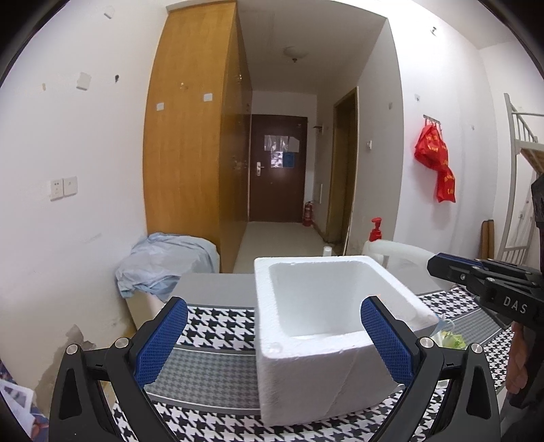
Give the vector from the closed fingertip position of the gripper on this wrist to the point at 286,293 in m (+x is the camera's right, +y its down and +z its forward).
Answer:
(0.018, 0.047, 0.162)

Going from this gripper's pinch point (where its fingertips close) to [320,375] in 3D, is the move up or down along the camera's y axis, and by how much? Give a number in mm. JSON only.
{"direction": "down", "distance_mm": 76}

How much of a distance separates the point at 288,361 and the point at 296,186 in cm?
389.8

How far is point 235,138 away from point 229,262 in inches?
48.84

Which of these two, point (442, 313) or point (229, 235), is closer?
point (442, 313)

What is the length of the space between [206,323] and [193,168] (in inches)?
46.43

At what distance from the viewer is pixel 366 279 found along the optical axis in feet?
0.91

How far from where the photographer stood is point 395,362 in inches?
2.55

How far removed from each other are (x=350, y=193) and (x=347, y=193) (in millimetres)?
232

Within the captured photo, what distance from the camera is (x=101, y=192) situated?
832mm

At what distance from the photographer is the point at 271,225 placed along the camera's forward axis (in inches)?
150.11

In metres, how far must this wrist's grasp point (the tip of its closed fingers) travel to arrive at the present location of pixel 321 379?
0.09

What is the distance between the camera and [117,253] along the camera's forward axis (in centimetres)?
101.1

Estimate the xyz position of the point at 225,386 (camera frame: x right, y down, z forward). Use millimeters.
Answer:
(-69, 217, 241)

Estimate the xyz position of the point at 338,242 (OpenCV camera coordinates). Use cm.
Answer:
(95.5, 8.9, 297.2)

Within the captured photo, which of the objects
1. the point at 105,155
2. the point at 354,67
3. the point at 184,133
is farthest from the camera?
the point at 354,67

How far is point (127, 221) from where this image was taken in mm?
1118

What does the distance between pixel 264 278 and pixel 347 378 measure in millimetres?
141

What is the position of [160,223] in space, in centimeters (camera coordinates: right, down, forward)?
(-83.4, -9.6, 138.9)

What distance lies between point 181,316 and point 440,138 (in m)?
1.87

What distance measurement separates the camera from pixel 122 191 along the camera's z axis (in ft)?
3.38

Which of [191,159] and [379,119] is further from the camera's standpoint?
[379,119]

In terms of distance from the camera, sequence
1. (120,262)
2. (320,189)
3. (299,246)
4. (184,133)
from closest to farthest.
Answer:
1. (120,262)
2. (184,133)
3. (299,246)
4. (320,189)

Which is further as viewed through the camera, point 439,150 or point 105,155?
point 439,150

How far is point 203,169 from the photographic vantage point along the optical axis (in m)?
1.29

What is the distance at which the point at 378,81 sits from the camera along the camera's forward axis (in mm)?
1301

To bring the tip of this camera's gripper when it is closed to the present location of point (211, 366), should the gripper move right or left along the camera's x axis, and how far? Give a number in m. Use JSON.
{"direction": "left", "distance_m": 0.099}
